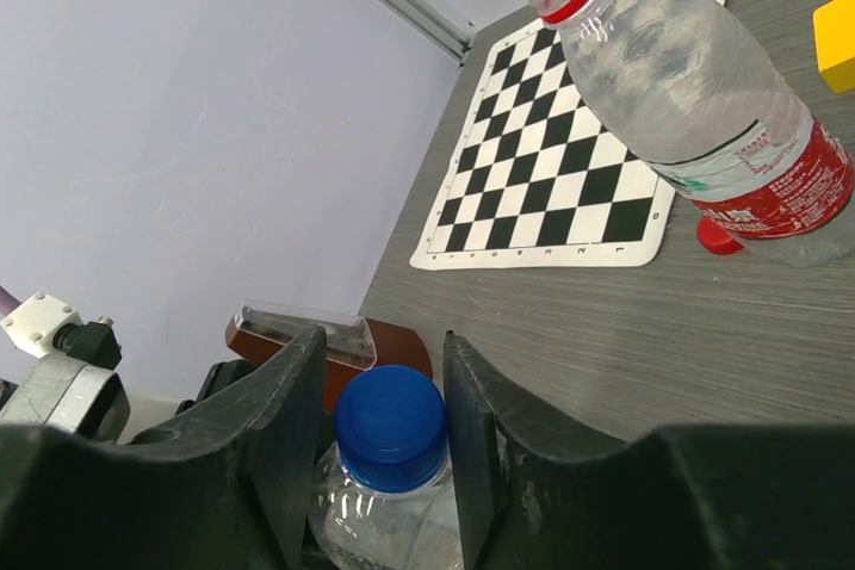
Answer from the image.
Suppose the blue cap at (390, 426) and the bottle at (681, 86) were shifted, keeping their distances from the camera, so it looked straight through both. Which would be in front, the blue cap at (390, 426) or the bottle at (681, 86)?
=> The blue cap.
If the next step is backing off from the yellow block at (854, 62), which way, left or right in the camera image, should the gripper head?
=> Left.
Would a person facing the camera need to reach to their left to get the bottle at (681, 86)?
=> Yes.
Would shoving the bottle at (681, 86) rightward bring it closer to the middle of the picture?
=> No.
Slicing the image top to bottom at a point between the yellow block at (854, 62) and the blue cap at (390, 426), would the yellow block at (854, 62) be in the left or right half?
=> Right.
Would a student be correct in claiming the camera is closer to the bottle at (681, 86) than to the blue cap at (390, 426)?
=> No.
